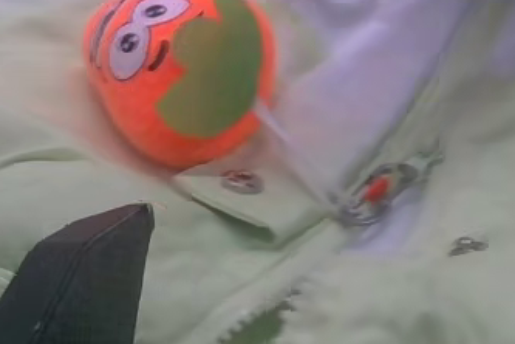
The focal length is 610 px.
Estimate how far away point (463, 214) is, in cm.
16.7
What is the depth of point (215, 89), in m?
0.192
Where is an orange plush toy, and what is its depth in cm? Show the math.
Position in the image: (178, 51)
Edges: (102, 103), (273, 35)
Size in pixels = √((273 − 102)² + (103 − 35)²) = 184 px
Actual size ≈ 6.1 cm
Depth = focal length × actual size ÷ size in pixels = 610 × 6.1 ÷ 184 = 20.2 cm
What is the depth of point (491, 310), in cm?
12.9
